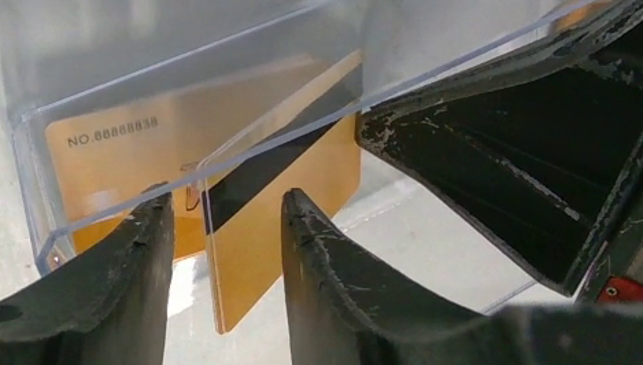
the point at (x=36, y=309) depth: 0.072 meters
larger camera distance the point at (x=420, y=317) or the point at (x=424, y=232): the point at (x=424, y=232)
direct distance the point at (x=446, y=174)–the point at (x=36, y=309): 0.140 meters
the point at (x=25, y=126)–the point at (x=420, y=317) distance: 0.124 meters
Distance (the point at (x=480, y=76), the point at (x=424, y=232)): 0.114 meters
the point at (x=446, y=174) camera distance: 0.189 meters
